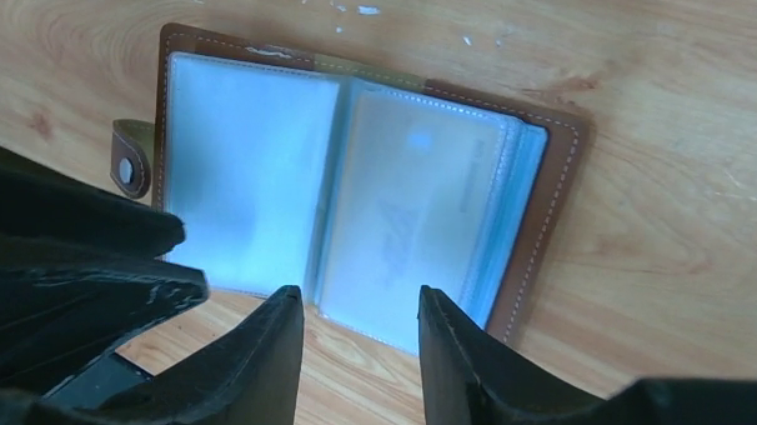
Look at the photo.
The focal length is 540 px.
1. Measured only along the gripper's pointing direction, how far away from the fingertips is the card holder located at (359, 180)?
6.1 centimeters
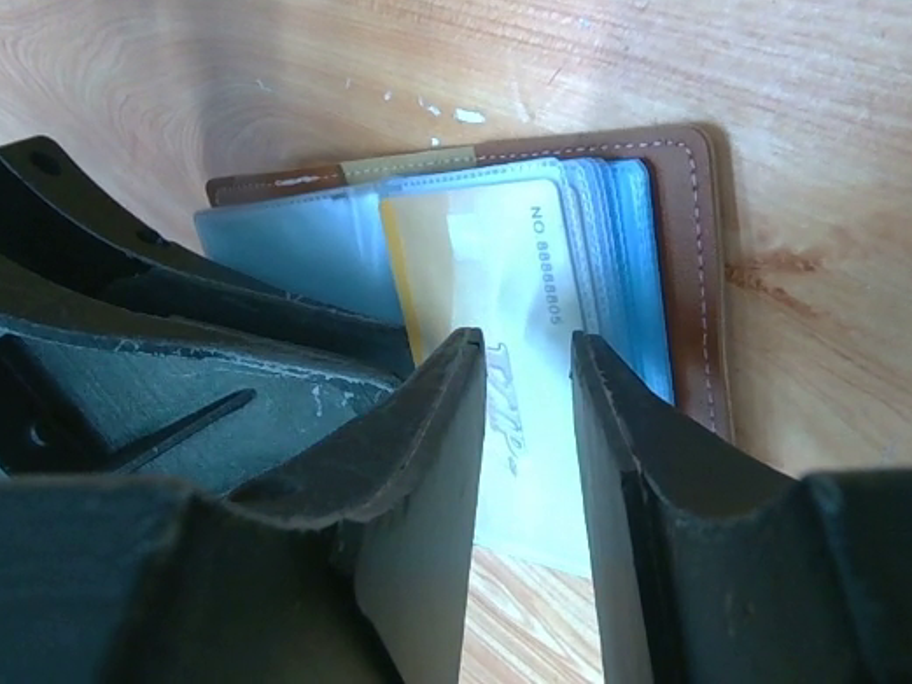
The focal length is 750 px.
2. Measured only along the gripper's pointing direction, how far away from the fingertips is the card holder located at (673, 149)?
2.2 centimeters
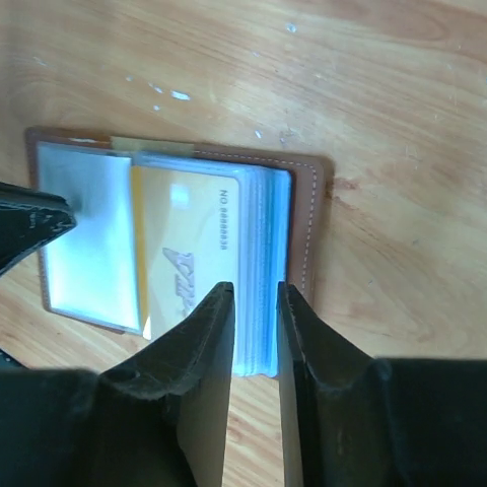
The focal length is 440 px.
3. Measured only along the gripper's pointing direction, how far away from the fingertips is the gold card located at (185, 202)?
4.6 centimeters
